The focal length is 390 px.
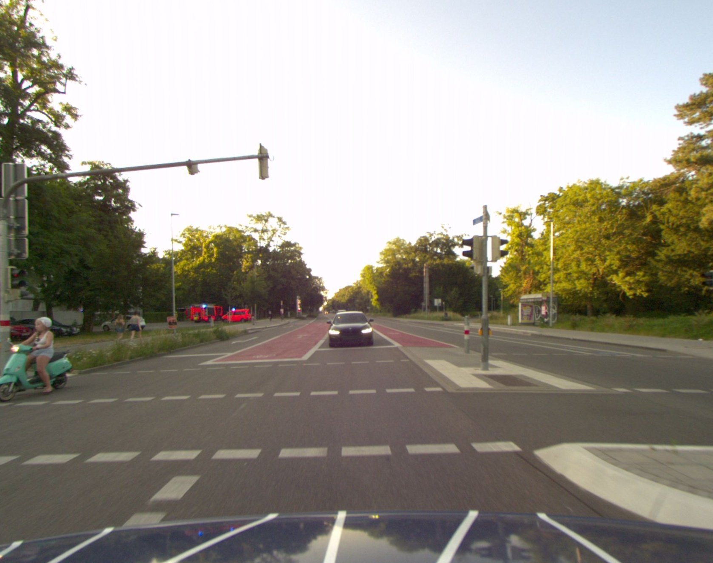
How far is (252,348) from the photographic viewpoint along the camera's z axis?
18.0 m

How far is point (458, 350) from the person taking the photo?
50.2 ft

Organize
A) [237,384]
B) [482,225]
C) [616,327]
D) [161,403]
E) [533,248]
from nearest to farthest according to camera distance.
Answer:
[161,403] → [237,384] → [482,225] → [616,327] → [533,248]

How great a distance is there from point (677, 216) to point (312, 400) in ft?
191

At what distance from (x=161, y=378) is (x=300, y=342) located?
402 inches

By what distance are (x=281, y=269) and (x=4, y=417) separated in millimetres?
68423

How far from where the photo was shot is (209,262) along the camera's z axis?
7800cm

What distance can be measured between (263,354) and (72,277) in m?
23.5

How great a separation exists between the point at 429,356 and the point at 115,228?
29.6 metres

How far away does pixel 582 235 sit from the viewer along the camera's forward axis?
44.0 m

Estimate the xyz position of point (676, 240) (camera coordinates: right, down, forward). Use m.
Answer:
(38.81, -4.75, 49.43)

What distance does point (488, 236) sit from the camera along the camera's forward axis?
30.4ft

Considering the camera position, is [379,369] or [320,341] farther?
[320,341]

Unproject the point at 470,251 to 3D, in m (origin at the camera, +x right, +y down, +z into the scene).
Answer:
(2.65, -0.67, 9.34)

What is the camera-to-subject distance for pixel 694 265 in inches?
1781

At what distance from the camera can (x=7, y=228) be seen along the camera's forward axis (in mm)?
10010

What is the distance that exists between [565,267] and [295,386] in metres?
47.2

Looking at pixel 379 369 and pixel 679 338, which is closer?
pixel 379 369

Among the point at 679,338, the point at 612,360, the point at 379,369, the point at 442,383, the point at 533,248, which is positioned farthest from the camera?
the point at 533,248

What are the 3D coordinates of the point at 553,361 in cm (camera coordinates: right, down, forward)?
(602, 252, 1202)

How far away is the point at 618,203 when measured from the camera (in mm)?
44981

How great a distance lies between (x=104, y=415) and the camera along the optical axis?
6473 millimetres

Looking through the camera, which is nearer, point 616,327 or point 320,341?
point 320,341
